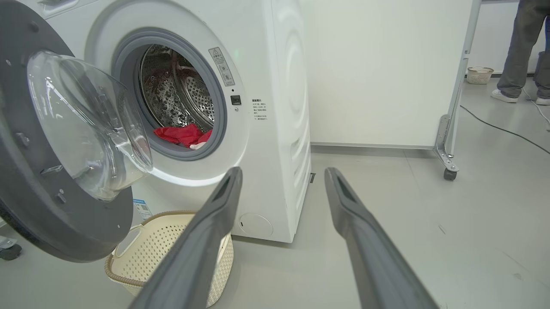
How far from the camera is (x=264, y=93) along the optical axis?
0.430 metres

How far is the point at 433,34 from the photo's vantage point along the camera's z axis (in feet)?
2.477

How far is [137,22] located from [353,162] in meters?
1.008

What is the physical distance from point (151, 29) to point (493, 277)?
39.82 inches

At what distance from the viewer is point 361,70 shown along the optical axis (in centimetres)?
88.7

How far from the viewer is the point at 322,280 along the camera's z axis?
1.894 ft

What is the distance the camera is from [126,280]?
45.2 cm

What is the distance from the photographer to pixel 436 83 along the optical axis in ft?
2.758

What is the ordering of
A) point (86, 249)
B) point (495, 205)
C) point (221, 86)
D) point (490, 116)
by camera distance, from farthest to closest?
point (490, 116) > point (495, 205) > point (221, 86) > point (86, 249)

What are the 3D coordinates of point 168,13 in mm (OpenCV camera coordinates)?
(-209, -312, 408)

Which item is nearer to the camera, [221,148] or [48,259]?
[221,148]

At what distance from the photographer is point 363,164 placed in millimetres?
1078

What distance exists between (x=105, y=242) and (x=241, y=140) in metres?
0.324

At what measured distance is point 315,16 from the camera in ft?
2.713

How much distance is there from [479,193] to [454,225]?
0.246 m

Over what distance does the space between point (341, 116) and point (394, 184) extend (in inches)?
15.26

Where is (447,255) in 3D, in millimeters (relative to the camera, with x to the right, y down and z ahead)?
(495, 240, 594)

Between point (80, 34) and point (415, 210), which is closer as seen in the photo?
point (80, 34)

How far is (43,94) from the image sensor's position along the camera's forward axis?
28.2 centimetres

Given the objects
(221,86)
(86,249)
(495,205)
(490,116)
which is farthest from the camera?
(490,116)

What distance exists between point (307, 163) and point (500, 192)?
742mm

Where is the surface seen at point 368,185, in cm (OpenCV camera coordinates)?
(40.3, 5.9, 92.1)

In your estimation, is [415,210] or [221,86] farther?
[415,210]
